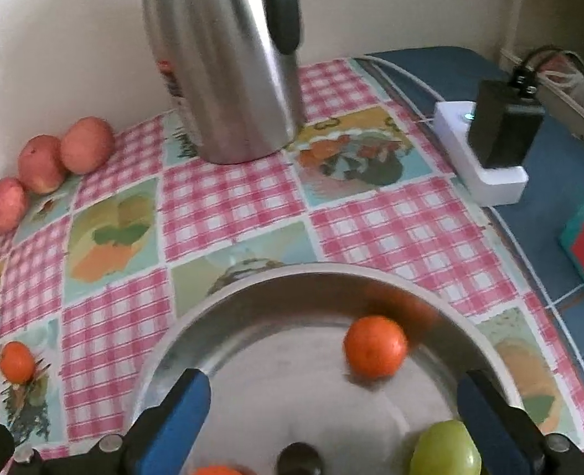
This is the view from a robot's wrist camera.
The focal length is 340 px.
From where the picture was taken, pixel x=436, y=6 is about 38 centimetres away.
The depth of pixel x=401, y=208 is 26 centimetres.
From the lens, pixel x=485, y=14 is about 39 centimetres away.
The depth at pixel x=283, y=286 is 21 centimetres.
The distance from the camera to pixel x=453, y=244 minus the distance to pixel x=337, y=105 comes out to -12 centimetres.
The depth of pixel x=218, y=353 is 21 centimetres.
